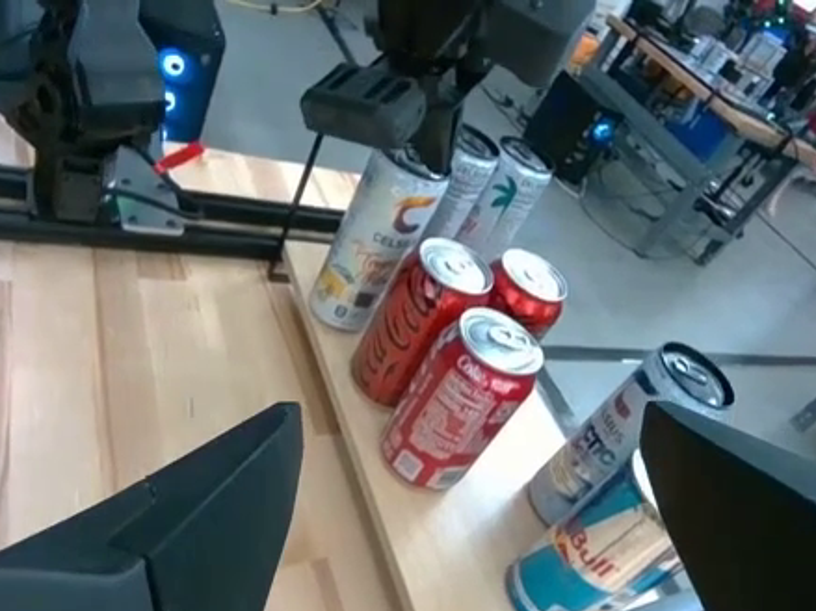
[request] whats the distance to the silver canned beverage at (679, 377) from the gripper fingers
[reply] 11.4 in
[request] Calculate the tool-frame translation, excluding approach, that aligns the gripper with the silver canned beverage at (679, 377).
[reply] right by 5.5 in / down by 3.9 in
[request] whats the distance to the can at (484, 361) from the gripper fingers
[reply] 9.3 in
